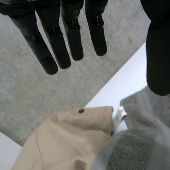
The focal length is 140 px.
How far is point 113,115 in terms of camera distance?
450 mm

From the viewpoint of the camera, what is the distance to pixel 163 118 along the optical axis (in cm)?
28.8

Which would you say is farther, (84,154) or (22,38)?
(22,38)

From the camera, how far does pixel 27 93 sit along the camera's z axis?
653 millimetres

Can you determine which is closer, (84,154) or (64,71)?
(84,154)

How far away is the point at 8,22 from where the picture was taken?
1.973ft

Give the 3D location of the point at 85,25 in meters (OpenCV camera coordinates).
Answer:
(0.002, -0.294, 0.689)

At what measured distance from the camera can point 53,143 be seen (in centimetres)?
26.7

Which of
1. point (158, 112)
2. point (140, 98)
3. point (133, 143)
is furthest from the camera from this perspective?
point (140, 98)

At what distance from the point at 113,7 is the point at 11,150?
83.3 centimetres

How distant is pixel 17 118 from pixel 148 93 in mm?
570

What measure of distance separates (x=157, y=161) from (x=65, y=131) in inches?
6.52

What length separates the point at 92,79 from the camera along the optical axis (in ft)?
2.391

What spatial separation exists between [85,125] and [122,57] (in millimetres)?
537

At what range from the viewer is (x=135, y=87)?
50.6cm

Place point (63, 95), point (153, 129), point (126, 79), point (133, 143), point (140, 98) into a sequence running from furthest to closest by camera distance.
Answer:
point (63, 95)
point (126, 79)
point (140, 98)
point (153, 129)
point (133, 143)

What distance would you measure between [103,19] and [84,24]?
113mm

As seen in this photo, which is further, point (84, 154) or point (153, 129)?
point (153, 129)

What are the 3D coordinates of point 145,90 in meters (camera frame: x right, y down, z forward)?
(0.184, 0.017, 0.414)

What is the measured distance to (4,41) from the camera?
1.985ft

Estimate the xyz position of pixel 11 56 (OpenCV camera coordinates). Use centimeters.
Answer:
(-31.6, -12.1, 61.8)

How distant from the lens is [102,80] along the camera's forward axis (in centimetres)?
74.5

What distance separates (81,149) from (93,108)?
163mm
